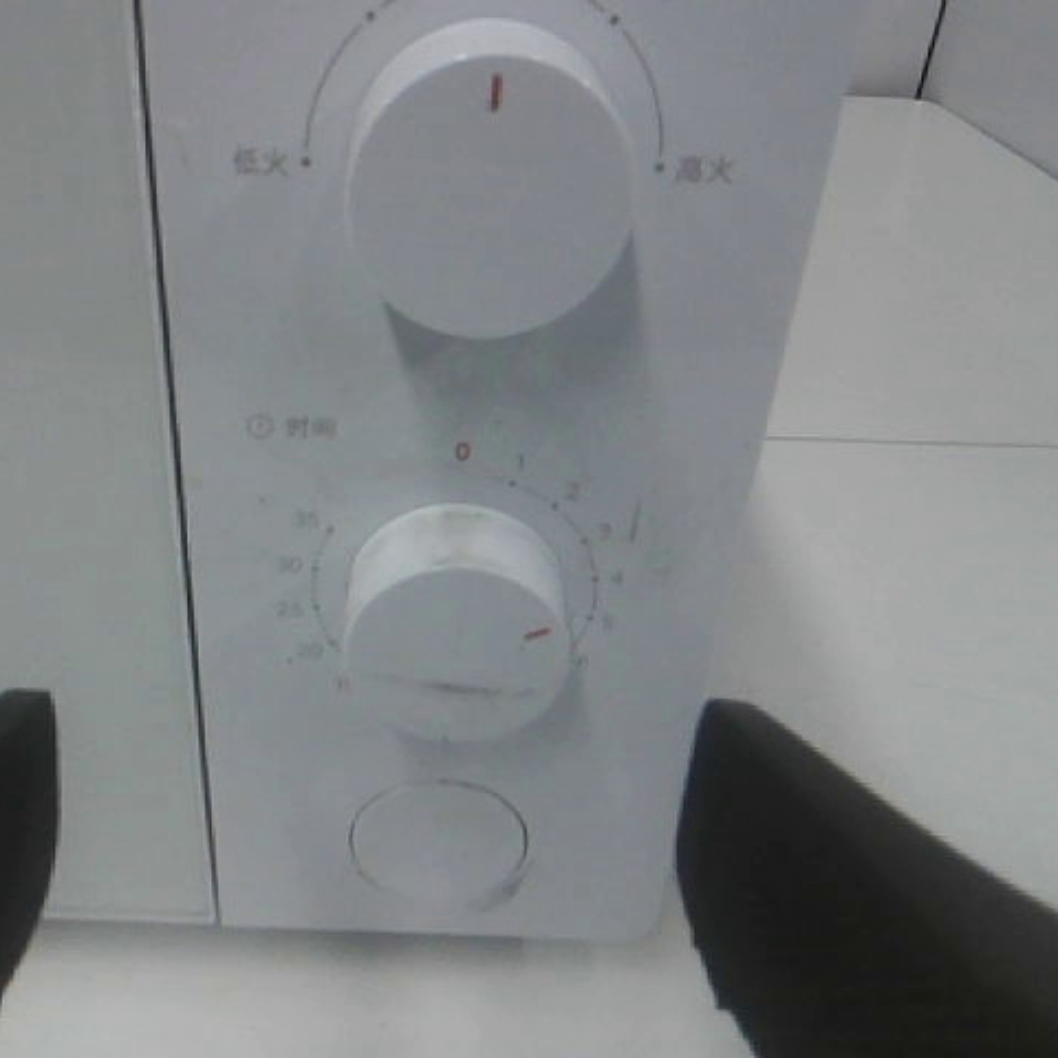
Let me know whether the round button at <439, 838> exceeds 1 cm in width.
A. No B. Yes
B
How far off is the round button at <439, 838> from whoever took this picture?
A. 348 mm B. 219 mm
B
